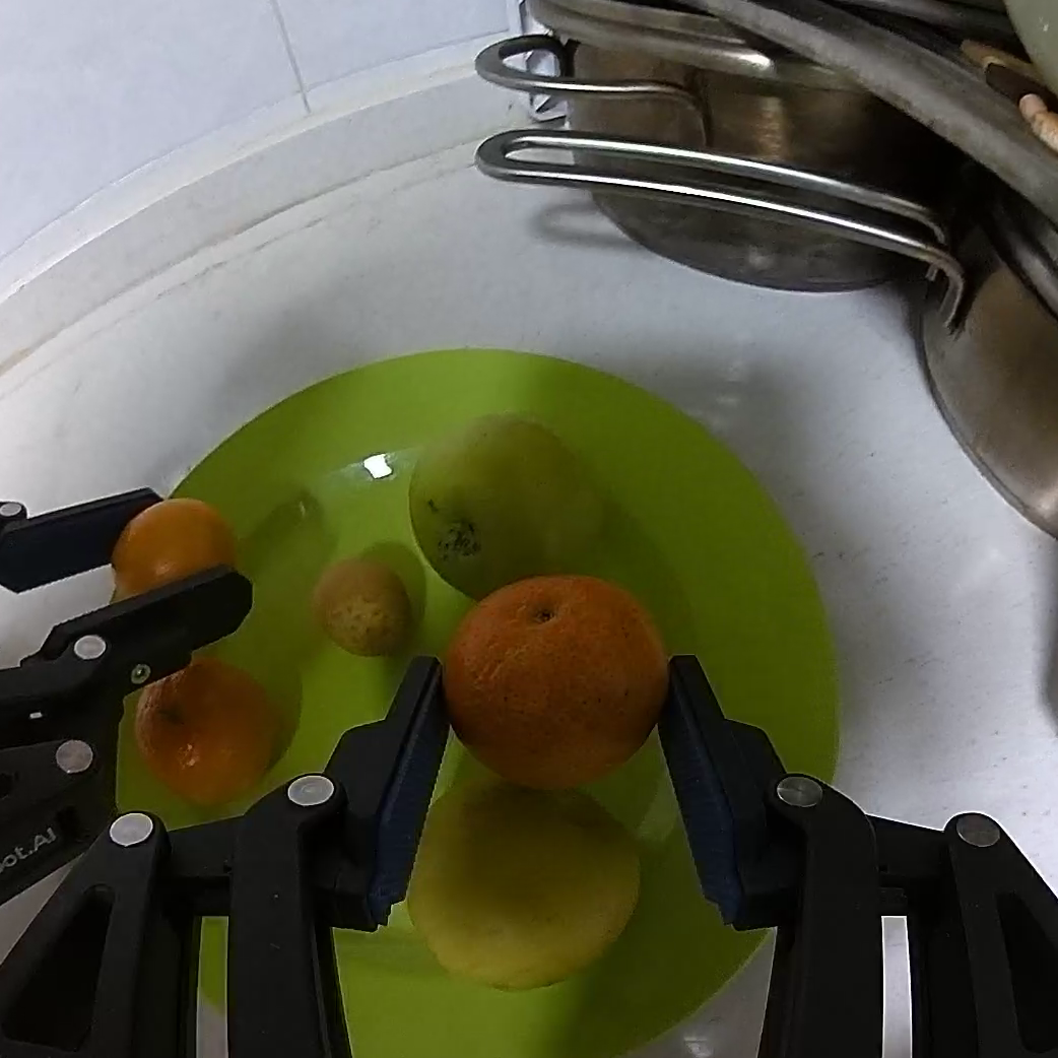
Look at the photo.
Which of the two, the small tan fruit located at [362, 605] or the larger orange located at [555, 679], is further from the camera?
small tan fruit

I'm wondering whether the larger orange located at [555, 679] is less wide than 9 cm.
Yes

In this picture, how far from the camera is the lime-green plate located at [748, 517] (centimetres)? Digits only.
16.6

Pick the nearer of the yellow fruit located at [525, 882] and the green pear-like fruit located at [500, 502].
yellow fruit

